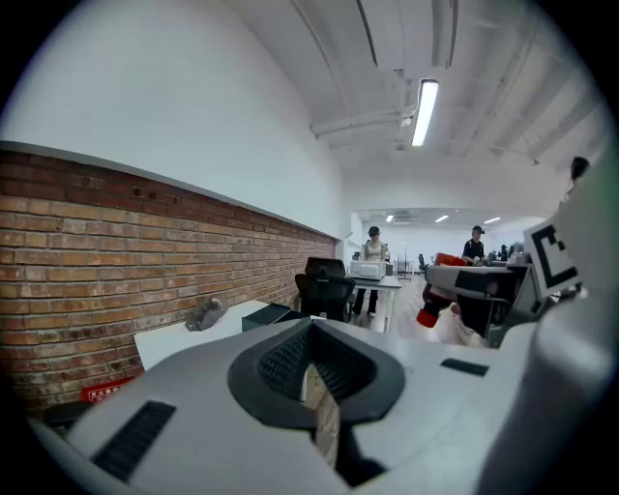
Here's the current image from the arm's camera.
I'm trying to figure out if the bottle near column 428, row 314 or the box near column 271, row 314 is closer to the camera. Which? The bottle is the nearer one.
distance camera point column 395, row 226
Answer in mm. 5302mm.
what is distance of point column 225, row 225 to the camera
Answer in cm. Point column 225, row 225 sits about 85.2cm away.
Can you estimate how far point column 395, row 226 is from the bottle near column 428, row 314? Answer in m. About 6.184m, straight-line.
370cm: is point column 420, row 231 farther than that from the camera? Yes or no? yes
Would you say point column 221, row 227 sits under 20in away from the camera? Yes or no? no
